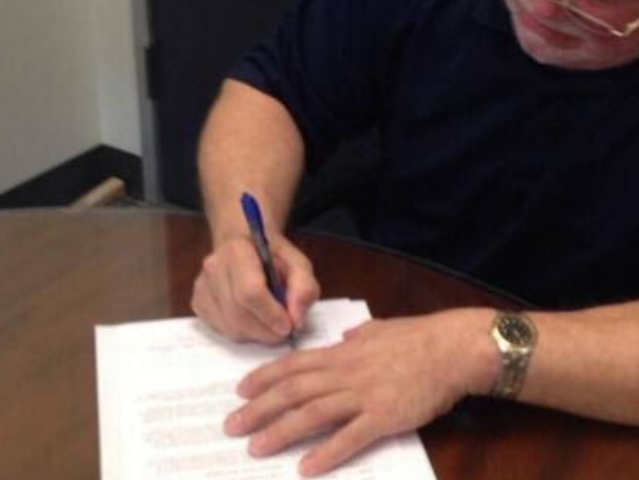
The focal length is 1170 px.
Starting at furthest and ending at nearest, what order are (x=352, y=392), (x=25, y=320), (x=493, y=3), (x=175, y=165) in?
(x=175, y=165) → (x=493, y=3) → (x=25, y=320) → (x=352, y=392)

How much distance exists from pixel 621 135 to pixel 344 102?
1.04 feet

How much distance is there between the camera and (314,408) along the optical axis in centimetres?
82

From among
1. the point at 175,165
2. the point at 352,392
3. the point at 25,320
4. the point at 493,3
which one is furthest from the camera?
the point at 175,165

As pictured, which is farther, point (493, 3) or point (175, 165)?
point (175, 165)

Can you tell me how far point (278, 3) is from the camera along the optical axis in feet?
7.43

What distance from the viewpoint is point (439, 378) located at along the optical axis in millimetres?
837

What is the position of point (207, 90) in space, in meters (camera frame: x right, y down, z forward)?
(-0.24, -0.32, 2.49)

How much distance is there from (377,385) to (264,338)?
12 centimetres

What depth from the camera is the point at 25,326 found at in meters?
0.96

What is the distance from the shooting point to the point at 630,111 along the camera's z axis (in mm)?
1083

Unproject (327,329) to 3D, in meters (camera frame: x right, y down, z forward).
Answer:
(0.01, 0.07, 0.95)

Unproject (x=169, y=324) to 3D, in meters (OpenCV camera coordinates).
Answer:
(-0.12, 0.07, 0.96)

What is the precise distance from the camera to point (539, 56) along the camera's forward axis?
1090mm

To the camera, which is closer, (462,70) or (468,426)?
(468,426)

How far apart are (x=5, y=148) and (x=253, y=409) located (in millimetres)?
1747

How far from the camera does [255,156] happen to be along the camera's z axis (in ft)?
3.86

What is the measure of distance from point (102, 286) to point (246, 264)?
0.16 metres

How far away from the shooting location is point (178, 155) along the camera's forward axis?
262 centimetres

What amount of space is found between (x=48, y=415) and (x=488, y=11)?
22.9 inches

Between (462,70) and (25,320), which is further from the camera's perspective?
(462,70)

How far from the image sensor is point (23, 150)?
249 cm

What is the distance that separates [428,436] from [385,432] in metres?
0.04
